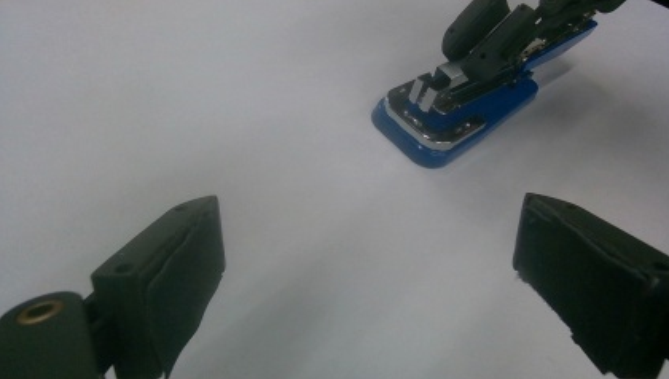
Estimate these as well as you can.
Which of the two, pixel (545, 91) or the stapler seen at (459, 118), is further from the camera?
pixel (545, 91)

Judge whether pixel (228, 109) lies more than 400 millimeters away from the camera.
no

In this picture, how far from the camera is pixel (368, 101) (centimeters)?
23.2 centimeters

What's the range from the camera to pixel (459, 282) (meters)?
0.163 meters

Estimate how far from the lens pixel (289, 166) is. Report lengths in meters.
0.188 meters

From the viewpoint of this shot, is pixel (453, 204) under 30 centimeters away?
yes

